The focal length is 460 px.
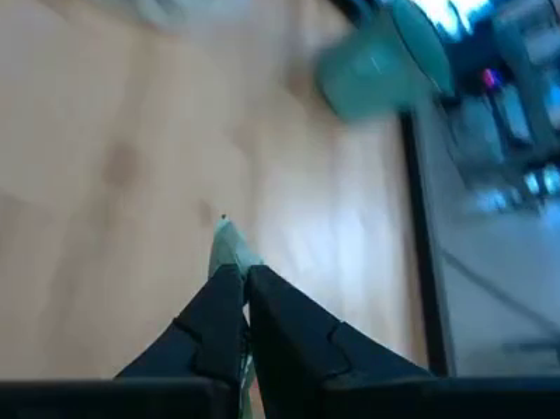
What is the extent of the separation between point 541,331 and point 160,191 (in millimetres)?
3561

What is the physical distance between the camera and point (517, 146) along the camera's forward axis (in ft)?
11.261

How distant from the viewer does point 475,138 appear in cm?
361.2

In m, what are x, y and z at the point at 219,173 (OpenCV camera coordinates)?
(-0.045, -0.026, 0.331)

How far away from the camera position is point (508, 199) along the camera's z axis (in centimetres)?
361.2

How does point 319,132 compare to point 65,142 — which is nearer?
point 65,142

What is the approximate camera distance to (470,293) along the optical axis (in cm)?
276.1

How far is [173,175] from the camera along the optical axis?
0.976ft

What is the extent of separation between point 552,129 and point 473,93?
54.1 cm

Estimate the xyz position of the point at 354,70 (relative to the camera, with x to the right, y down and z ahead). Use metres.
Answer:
(0.067, -0.129, 0.442)

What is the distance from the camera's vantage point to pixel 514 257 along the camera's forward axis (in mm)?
3482

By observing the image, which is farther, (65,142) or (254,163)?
(254,163)

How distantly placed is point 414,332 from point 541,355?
10.324 ft

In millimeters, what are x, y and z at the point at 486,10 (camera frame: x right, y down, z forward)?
(1612, -1582, 3908)

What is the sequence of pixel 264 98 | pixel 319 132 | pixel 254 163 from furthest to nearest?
pixel 319 132
pixel 264 98
pixel 254 163

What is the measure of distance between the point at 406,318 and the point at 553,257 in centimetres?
373.2

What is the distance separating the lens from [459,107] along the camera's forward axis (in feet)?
11.801

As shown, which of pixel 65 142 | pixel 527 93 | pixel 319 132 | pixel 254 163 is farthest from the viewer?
pixel 527 93

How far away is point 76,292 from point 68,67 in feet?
0.449

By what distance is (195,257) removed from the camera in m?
0.289

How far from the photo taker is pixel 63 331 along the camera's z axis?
0.211 m

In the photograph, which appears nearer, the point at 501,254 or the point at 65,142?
the point at 65,142

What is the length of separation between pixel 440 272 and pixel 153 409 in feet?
1.653
